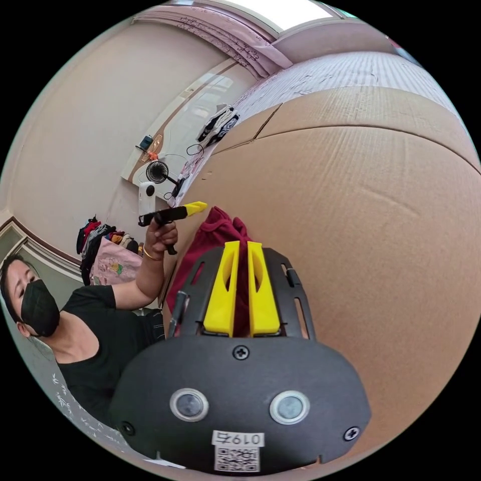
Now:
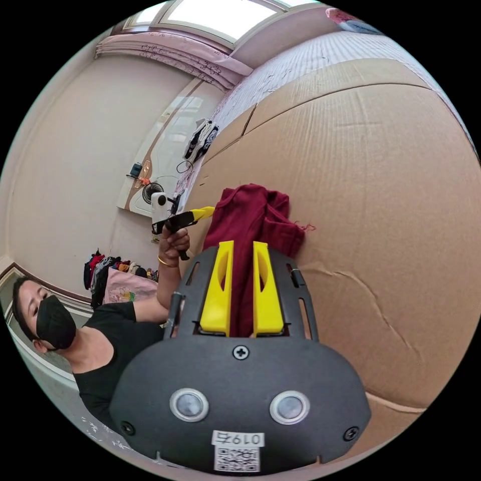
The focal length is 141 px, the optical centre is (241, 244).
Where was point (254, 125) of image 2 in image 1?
[269, 131]
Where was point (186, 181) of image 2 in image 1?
[194, 165]
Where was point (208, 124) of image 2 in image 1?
[228, 110]
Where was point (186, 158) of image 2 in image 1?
[199, 140]
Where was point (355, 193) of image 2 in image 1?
[336, 300]
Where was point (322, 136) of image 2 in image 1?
[337, 189]
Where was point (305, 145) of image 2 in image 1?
[313, 193]
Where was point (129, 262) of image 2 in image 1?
[123, 234]
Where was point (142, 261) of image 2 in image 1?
[136, 234]
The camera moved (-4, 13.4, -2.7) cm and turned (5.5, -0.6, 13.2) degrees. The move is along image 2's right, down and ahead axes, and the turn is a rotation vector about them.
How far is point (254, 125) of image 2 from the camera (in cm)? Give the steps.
In image 1: (269, 131)
Lens distortion: too large to triangulate
Depth: about 52.7 cm
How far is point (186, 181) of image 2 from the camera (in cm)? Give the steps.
In image 1: (194, 165)
Lens distortion: too large to triangulate
Depth: about 141.4 cm
